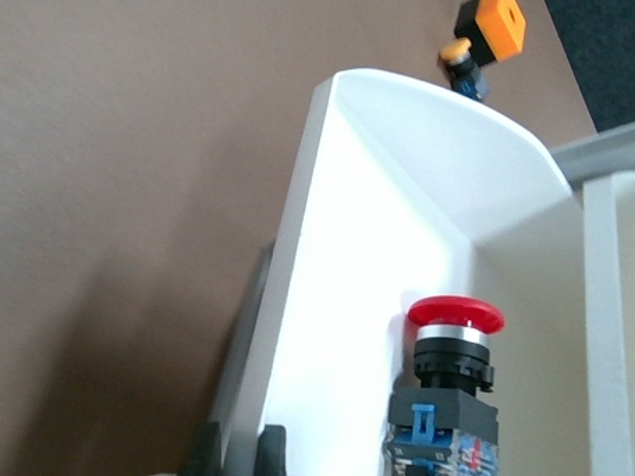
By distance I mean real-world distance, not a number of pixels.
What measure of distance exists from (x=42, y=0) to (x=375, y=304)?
25.0cm

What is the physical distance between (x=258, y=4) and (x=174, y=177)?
190 mm

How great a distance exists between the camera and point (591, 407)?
7.56 inches

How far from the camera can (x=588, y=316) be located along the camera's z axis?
0.216m

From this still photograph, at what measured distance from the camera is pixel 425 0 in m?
0.718

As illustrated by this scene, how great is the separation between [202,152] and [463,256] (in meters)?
0.184

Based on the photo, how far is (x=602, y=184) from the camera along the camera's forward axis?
0.824 feet

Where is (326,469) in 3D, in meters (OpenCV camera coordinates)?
(0.004, 0.092, 0.210)

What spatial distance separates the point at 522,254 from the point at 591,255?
61 mm

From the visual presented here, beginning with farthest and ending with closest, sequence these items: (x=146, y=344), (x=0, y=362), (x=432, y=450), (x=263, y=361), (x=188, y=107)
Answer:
1. (x=188, y=107)
2. (x=146, y=344)
3. (x=0, y=362)
4. (x=432, y=450)
5. (x=263, y=361)

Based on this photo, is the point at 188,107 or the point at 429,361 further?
the point at 188,107

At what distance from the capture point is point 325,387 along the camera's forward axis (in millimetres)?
219

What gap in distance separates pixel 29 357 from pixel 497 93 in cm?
78.0

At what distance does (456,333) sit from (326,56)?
34.5 centimetres

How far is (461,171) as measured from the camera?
274 millimetres

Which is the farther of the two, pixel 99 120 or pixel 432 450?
pixel 99 120

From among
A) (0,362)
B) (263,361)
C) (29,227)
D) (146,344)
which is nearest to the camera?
(263,361)

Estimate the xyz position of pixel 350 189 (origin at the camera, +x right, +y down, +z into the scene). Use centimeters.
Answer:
(1.5, -2.2, 25.3)

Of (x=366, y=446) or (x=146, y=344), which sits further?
(x=146, y=344)

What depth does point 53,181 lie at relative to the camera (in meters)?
0.279

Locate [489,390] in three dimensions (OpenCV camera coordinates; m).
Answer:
(0.076, 0.068, 0.244)

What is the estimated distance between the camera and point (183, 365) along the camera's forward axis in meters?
0.316

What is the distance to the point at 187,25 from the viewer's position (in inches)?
15.02
